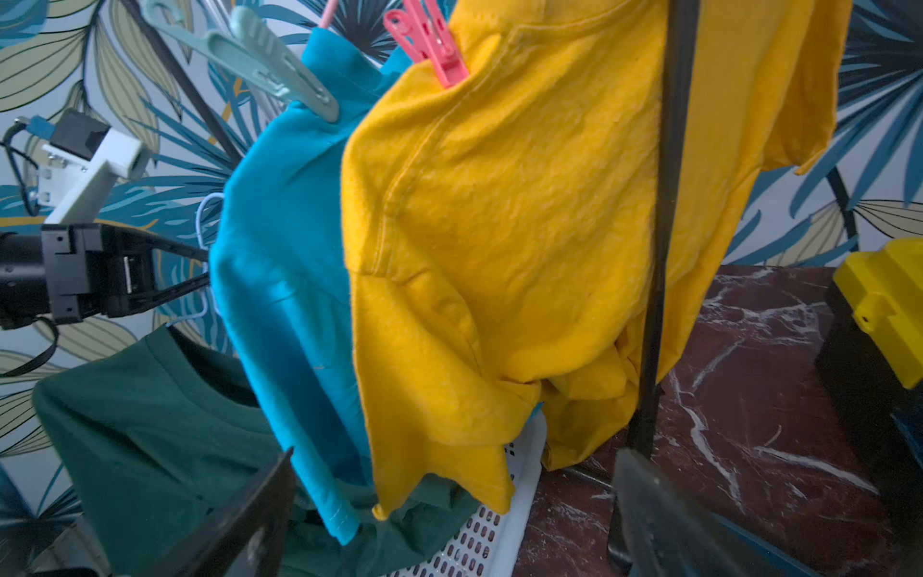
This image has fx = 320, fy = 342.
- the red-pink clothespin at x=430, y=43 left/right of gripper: left
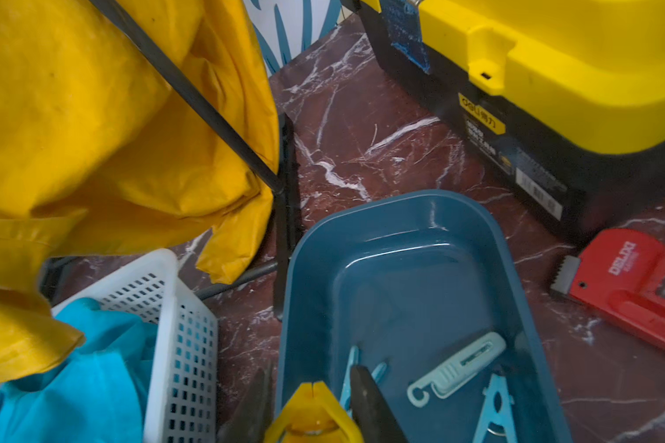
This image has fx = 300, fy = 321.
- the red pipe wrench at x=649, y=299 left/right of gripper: right
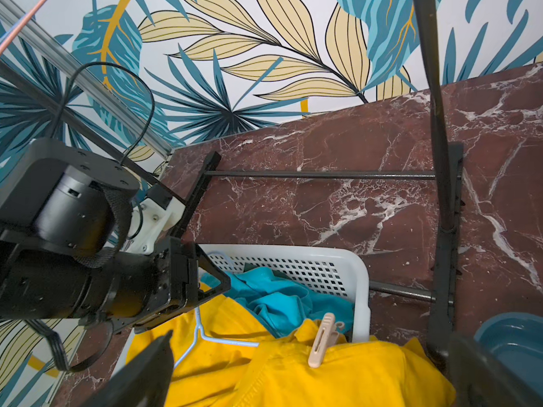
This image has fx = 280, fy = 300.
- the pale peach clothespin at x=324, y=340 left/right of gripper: right
